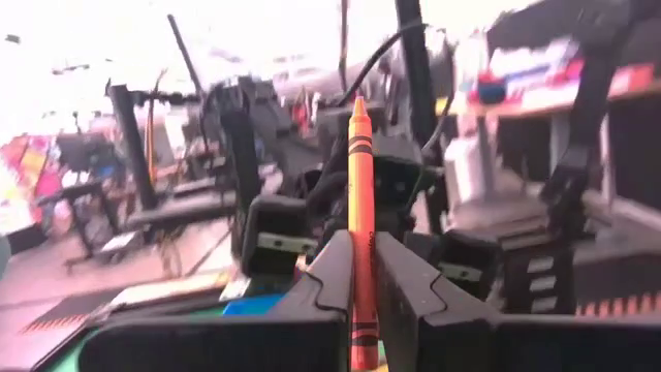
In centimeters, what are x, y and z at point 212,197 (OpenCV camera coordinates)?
(-38.4, 2.7, 105.8)

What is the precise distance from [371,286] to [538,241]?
0.66 metres

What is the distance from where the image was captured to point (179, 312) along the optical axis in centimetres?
65.6

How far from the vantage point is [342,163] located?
11.68 inches

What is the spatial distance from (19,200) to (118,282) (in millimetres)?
1948

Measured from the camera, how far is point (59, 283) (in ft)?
11.71

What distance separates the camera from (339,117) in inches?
11.43

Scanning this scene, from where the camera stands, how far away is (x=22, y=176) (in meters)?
3.91

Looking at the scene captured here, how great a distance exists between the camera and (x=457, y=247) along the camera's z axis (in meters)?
0.25

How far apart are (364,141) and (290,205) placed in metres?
0.12

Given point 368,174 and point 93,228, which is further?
point 93,228

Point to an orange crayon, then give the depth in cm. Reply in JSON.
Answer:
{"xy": [357, 176], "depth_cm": 10.8}

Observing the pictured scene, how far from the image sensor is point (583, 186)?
0.58 m

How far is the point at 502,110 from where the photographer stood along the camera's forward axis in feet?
7.61

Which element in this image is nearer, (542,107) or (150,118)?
(150,118)

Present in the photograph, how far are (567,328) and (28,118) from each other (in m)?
5.09

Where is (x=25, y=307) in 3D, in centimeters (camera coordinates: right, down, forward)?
(-290.0, 111.2, 312.1)

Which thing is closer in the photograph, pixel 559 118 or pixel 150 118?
pixel 150 118
